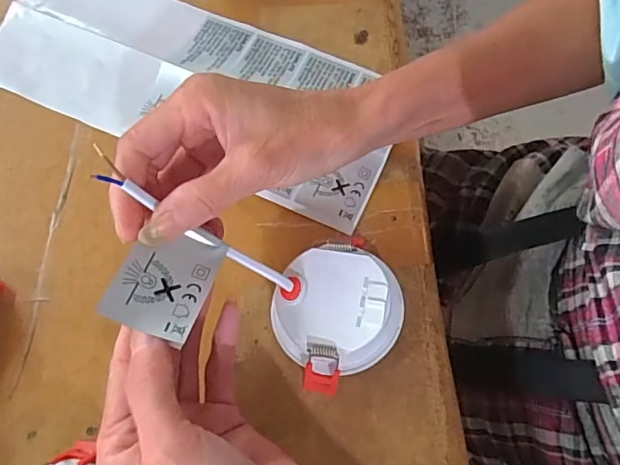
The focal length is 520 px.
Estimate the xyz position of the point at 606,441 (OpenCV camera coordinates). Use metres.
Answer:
(0.165, 0.116, 0.287)

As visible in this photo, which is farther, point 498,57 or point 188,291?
point 498,57

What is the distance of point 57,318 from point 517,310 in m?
0.290

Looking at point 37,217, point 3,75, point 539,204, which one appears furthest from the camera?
point 539,204

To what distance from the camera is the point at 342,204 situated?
1.060 feet

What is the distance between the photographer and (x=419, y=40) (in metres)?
1.451

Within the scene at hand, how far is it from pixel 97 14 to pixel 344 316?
0.936ft

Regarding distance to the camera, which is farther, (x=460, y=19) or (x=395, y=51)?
(x=460, y=19)

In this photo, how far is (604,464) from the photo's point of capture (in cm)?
28.6

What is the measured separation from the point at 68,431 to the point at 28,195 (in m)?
0.147

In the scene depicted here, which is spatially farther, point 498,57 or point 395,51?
point 395,51

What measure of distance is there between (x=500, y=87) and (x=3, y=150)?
313 millimetres

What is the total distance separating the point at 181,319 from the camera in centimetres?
22.6

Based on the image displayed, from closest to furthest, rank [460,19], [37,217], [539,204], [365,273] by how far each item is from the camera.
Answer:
[365,273]
[37,217]
[539,204]
[460,19]

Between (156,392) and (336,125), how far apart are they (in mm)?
143

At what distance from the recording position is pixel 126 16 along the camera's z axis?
0.381 m

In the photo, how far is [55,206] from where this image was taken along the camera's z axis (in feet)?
1.051

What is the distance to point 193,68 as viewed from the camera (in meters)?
0.360

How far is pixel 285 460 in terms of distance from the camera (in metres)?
0.231

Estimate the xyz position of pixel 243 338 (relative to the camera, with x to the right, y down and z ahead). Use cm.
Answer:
(-3.7, 6.0, 28.9)

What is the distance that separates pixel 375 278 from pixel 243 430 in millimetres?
100

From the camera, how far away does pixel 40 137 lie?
33.9 cm

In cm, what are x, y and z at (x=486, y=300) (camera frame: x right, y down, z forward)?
(13.1, 5.0, 38.1)
